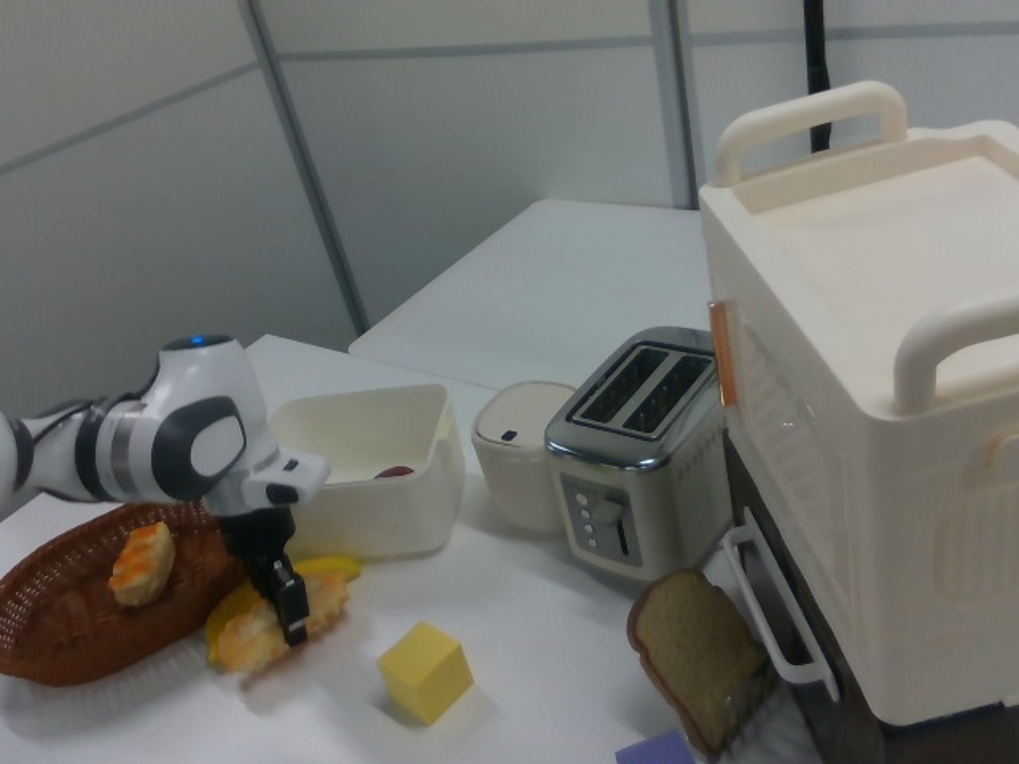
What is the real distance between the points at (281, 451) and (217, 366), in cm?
13.0
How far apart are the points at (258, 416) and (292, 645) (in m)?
0.27
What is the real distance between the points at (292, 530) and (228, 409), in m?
0.18
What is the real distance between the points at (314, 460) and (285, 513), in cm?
6.8
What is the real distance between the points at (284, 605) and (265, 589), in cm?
3.8
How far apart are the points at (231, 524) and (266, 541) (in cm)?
4.0
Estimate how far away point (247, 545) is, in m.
1.00
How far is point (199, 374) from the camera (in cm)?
91.1
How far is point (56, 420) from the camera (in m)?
0.89
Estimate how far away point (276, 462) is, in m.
0.99
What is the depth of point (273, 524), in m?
1.00
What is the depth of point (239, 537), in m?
0.99
